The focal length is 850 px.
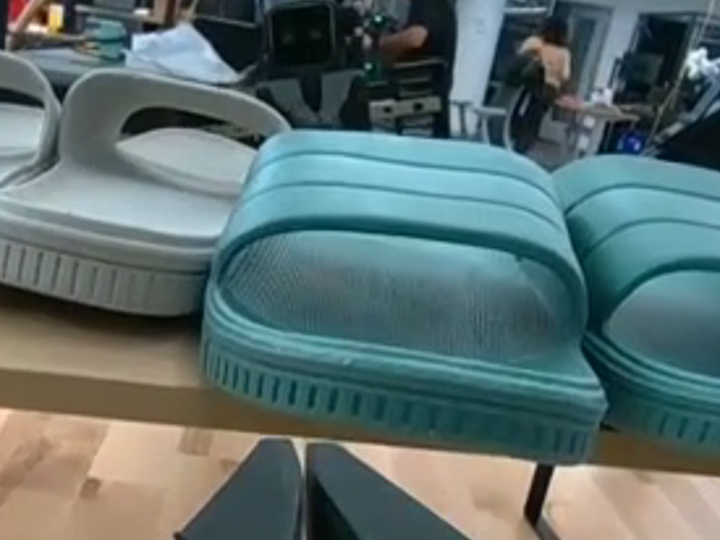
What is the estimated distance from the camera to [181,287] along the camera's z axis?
0.948 feet

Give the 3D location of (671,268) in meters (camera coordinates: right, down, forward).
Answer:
(0.092, 0.000, 0.274)

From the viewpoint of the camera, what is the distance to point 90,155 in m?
0.365

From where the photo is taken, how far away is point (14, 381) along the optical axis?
0.823 feet

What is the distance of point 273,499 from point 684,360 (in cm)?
21.1

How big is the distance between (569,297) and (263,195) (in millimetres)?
98

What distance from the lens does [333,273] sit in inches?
9.51

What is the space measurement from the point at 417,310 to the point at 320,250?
3.2cm

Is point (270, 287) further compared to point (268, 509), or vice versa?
point (270, 287)

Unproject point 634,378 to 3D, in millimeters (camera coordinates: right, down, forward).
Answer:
(79, 32, 261)

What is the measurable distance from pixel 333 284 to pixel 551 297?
6.1 cm

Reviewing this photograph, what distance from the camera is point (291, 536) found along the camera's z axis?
0.248 ft

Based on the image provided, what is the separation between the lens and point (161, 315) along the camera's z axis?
288 mm

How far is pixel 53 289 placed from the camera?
0.284 meters

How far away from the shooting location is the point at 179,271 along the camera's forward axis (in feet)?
0.947

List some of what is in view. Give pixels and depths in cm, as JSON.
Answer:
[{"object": "teal slides", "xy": [558, 305], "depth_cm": 24.9}]
